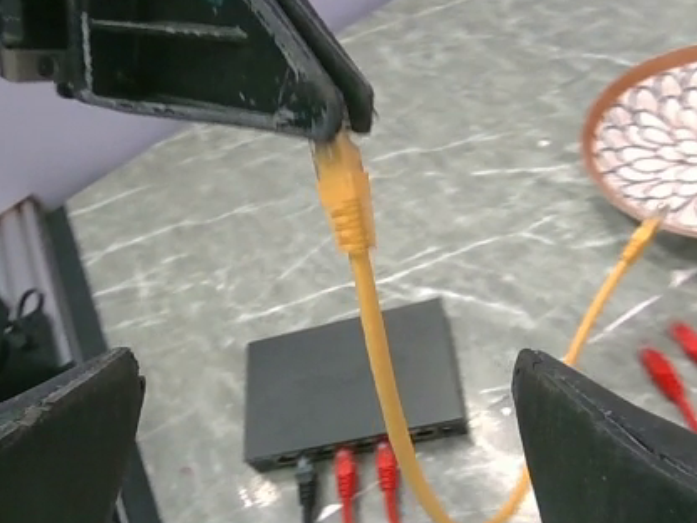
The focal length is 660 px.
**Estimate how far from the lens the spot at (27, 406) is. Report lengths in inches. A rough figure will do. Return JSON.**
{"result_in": 4}

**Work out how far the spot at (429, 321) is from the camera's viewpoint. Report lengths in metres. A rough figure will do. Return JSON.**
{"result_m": 0.48}

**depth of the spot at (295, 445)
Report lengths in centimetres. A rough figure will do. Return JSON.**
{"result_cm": 46}

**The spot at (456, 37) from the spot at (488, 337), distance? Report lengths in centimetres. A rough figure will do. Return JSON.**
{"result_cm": 38}

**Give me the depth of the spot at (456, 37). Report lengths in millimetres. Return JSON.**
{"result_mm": 720}

